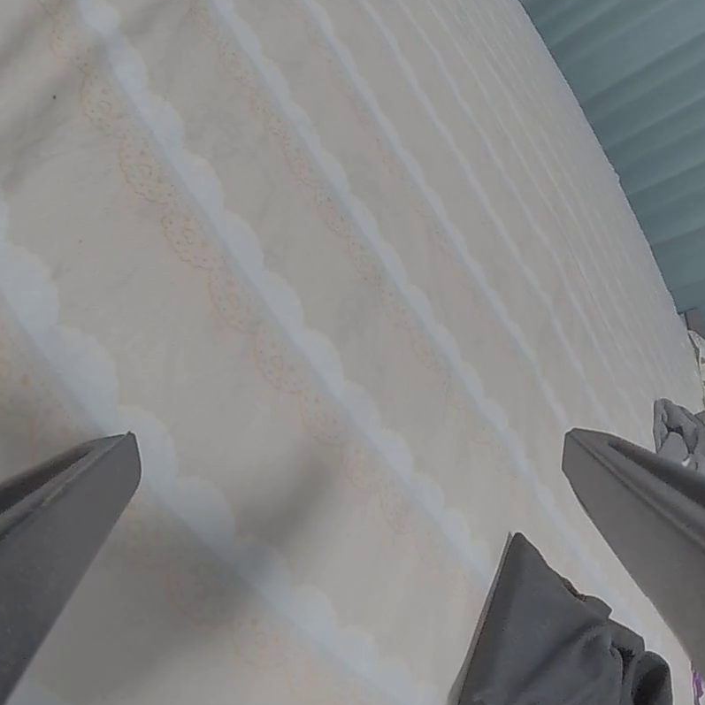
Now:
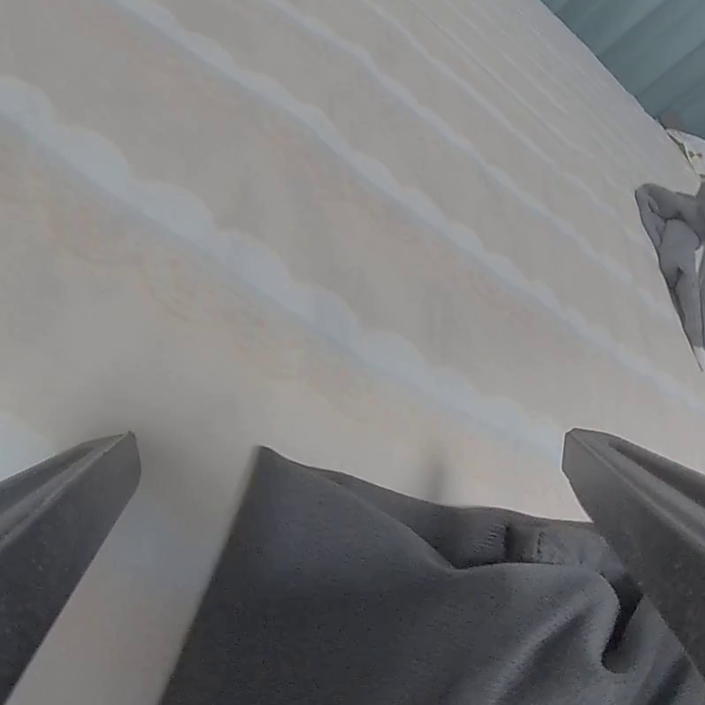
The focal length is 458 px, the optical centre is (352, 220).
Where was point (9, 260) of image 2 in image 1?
[454, 443]
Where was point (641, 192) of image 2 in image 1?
[659, 403]
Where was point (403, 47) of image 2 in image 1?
[559, 291]
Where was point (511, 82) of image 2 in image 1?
[601, 309]
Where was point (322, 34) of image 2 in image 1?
[531, 288]
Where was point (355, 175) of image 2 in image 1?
[541, 398]
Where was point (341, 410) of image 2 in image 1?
[532, 523]
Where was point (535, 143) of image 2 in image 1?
[607, 365]
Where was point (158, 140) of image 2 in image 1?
[487, 376]
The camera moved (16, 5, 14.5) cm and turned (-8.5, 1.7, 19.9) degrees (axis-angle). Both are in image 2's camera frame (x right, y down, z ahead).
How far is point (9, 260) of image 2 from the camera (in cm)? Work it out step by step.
Match in image 1: (454, 443)
Lens distortion: too large to triangulate
Depth: about 9.4 cm
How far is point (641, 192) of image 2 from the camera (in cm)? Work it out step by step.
Match in image 1: (659, 403)
Lens distortion: too large to triangulate
Depth: about 46.0 cm
